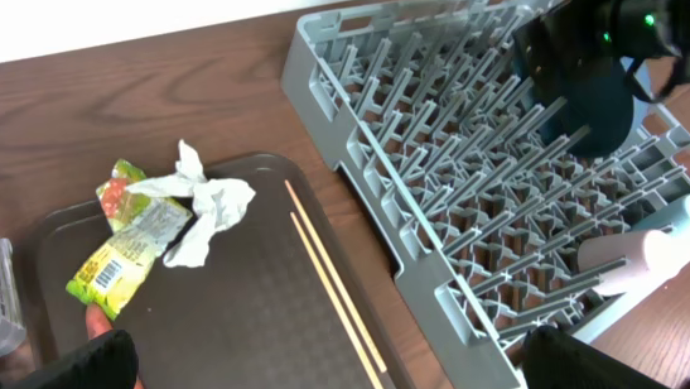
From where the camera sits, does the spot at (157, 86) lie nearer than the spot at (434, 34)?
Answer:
Yes.
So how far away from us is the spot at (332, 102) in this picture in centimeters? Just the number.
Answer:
48.6
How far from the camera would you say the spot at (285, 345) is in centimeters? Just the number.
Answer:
40.6
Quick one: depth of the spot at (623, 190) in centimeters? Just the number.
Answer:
63.3
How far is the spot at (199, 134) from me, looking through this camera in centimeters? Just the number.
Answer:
49.8
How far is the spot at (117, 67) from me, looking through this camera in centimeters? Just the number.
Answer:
50.9
